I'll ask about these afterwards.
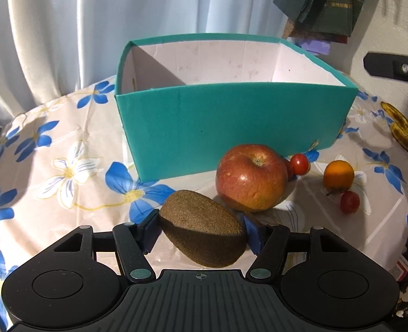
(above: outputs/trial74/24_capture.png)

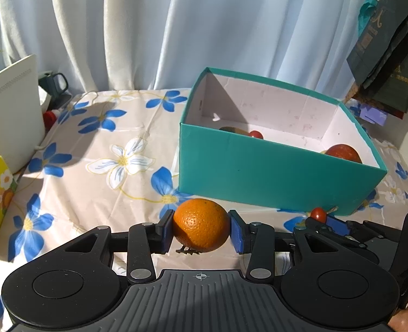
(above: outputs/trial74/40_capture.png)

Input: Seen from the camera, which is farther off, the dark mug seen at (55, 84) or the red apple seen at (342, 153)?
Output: the dark mug
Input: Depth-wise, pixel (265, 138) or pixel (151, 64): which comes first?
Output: pixel (265, 138)
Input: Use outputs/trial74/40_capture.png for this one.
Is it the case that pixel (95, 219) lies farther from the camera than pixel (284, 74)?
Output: nope
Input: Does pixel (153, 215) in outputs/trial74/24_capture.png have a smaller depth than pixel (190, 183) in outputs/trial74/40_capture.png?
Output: yep
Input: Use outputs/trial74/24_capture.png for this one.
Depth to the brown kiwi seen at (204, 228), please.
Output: approx. 11.8 cm
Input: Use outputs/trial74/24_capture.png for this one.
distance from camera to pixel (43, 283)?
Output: approx. 4.4 cm
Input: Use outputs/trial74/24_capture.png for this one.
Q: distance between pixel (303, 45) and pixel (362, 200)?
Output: approx. 46.3 cm
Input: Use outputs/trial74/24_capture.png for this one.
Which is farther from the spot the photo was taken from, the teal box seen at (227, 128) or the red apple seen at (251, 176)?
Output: the teal box
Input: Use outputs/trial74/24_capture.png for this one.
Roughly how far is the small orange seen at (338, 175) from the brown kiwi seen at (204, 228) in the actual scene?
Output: approx. 17.2 cm
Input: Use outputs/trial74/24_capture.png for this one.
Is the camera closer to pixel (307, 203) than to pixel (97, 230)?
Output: nope
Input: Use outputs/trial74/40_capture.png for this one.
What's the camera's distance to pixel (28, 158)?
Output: approx. 27.9 cm
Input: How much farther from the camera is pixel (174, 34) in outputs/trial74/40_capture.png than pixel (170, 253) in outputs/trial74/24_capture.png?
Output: 21.6 cm
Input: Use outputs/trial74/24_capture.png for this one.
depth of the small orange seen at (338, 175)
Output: approx. 19.3 cm
